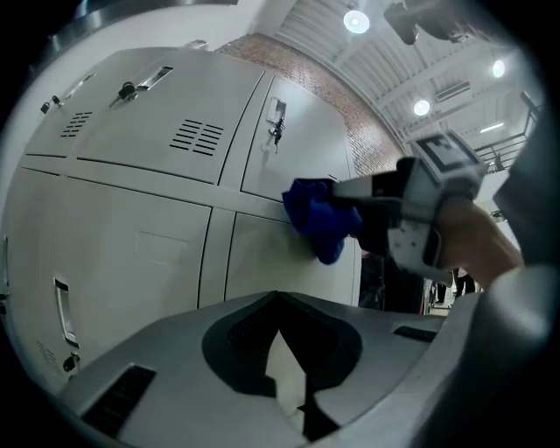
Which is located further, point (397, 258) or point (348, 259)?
point (348, 259)

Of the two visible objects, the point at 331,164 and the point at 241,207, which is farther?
the point at 331,164

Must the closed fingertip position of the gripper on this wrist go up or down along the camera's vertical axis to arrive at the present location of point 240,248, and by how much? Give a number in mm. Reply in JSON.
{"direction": "up", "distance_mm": 23}

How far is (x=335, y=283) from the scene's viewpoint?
0.752 ft

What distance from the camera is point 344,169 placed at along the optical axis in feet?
1.01

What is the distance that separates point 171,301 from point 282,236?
0.540 ft

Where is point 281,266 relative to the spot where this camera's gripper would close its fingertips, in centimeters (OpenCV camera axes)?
(-0.7, 0.7, 7.3)

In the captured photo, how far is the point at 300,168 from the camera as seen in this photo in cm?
23.3

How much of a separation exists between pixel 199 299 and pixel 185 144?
0.20 m

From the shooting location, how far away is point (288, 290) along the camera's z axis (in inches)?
7.17

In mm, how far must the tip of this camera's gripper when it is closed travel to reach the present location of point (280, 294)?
13

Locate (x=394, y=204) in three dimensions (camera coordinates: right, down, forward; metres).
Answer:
(0.116, -0.020, 0.110)

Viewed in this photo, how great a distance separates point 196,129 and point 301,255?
0.829 ft

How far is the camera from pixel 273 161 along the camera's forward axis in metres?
0.21

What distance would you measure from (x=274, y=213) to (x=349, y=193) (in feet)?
0.34

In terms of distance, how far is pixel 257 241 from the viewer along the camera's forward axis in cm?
17.3

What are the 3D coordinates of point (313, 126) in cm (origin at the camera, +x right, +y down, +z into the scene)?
(8.3, -24.7, 28.4)

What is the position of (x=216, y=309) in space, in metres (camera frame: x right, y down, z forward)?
(-0.043, 0.057, 0.073)

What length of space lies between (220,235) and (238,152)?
12.6 cm

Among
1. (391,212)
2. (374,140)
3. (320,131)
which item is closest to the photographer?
(391,212)

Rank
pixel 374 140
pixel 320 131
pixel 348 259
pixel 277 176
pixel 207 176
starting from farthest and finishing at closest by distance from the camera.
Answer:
pixel 374 140
pixel 320 131
pixel 348 259
pixel 277 176
pixel 207 176

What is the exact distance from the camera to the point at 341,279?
0.24 m

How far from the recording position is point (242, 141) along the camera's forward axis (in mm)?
187

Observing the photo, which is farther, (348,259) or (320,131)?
(320,131)

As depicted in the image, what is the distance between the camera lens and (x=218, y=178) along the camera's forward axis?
161mm

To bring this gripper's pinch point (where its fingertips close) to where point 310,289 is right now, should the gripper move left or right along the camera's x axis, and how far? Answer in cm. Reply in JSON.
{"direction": "right", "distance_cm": 4.0}
